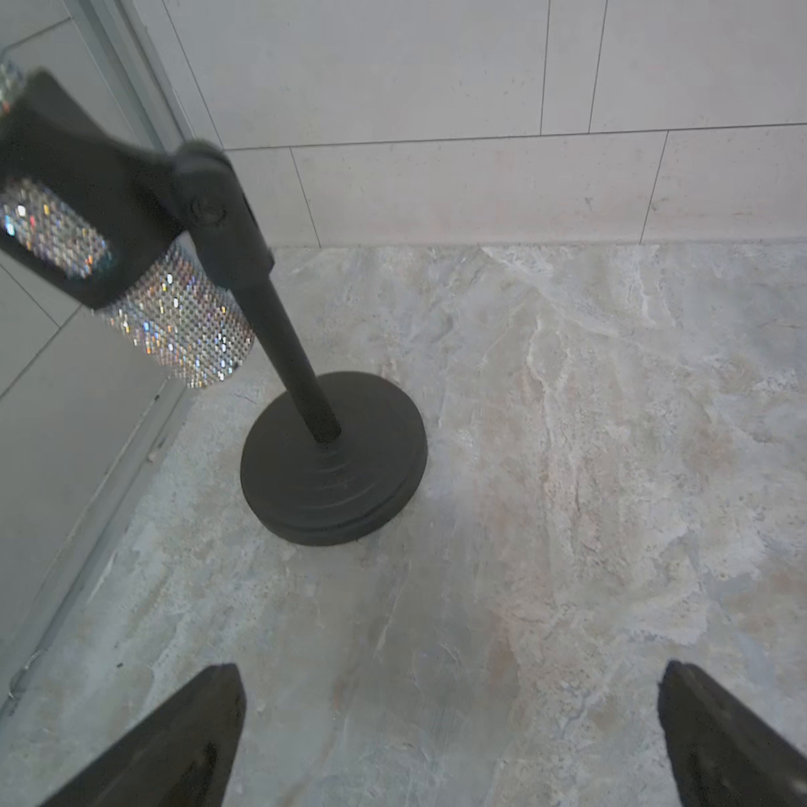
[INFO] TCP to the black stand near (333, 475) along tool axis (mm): 141
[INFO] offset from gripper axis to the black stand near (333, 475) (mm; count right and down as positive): -66, 46
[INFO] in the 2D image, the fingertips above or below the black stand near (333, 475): below
